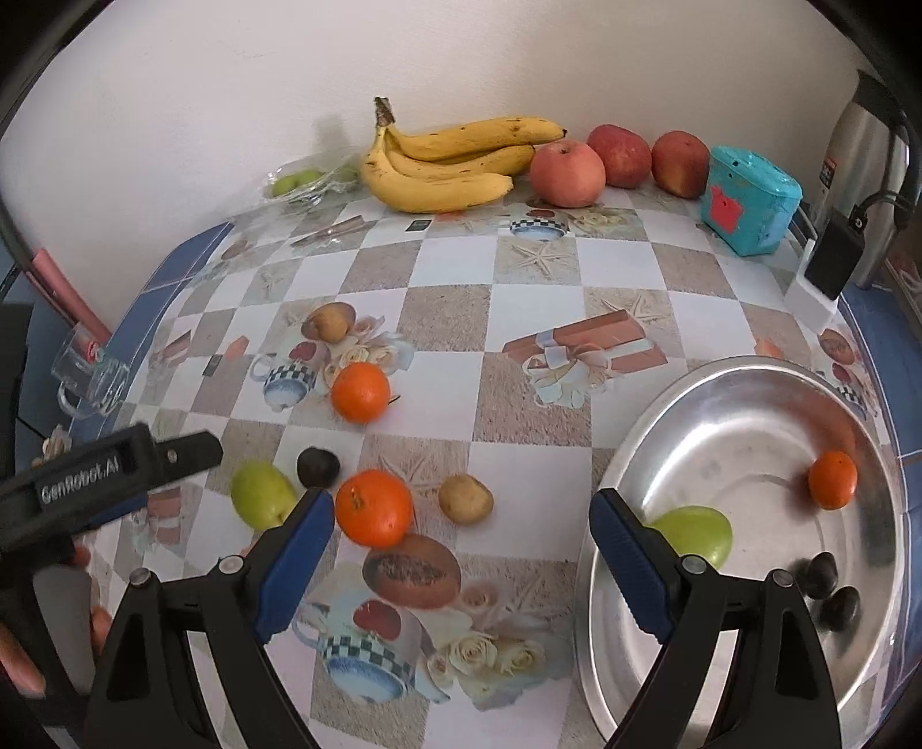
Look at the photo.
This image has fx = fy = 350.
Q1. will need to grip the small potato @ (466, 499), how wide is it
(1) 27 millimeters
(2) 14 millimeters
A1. (1)

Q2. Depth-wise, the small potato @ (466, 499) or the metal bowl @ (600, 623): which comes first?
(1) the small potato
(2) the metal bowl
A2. (2)

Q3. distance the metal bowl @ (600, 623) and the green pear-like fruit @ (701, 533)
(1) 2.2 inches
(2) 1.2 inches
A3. (1)

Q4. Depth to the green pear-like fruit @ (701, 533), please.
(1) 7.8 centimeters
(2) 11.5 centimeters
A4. (2)

